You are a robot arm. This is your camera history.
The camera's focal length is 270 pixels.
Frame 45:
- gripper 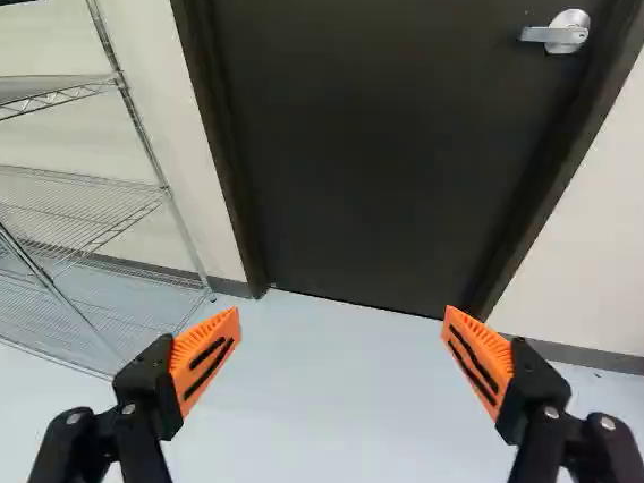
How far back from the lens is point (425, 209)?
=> Roughly 89.1 cm from the viewpoint.
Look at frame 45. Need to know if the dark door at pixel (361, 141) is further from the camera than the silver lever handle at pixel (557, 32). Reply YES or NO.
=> YES.
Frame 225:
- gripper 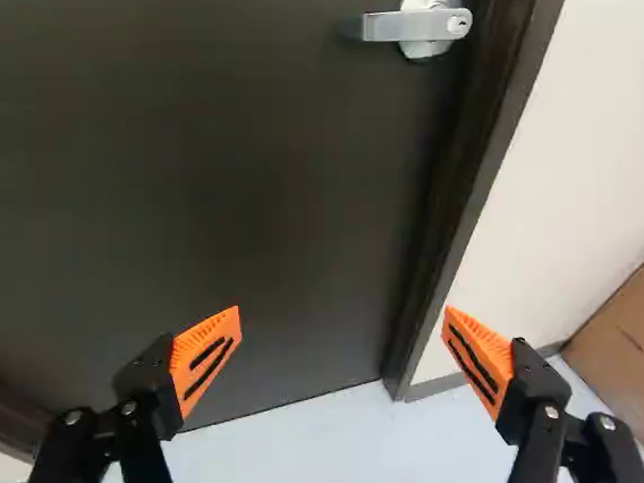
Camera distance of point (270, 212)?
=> Somewhere near 47.4 cm.
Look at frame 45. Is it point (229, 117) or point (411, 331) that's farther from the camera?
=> The farther one is point (411, 331).
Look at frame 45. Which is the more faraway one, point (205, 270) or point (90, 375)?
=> Point (205, 270) sits farther back.
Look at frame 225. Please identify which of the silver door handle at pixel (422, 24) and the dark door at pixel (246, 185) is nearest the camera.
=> The silver door handle is closer.
